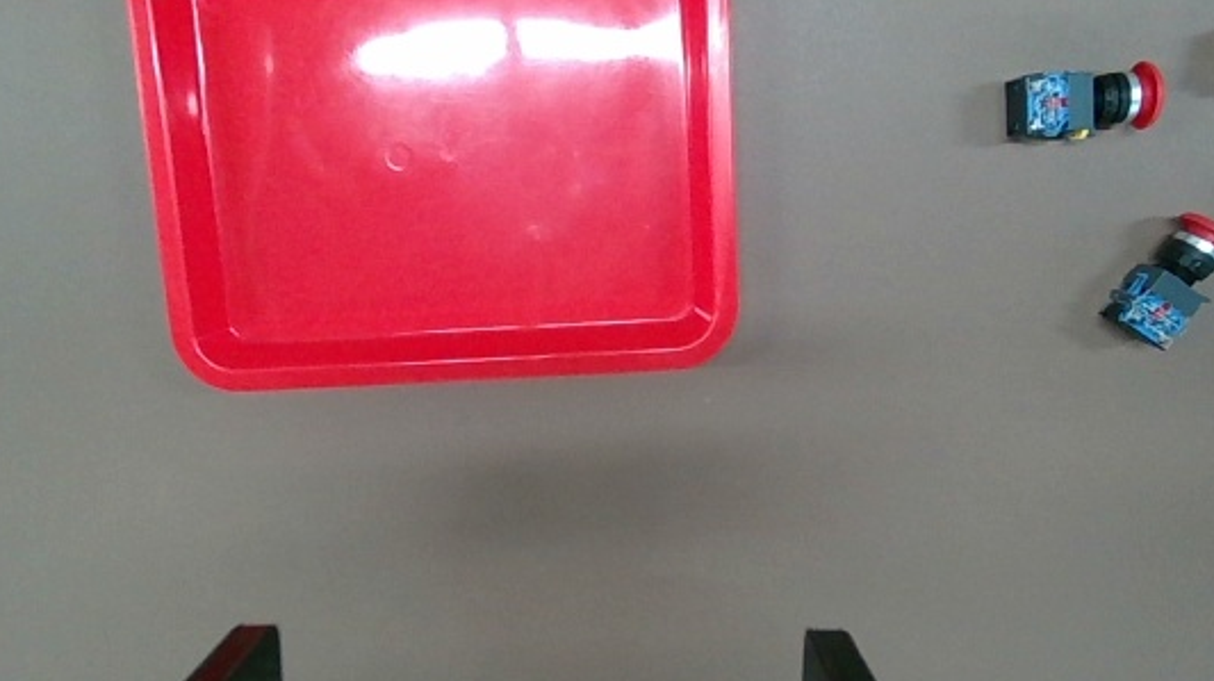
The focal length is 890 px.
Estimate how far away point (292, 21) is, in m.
0.51
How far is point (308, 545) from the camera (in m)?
0.57
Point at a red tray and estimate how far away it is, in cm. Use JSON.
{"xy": [438, 144], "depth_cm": 52.2}
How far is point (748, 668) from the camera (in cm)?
58.4
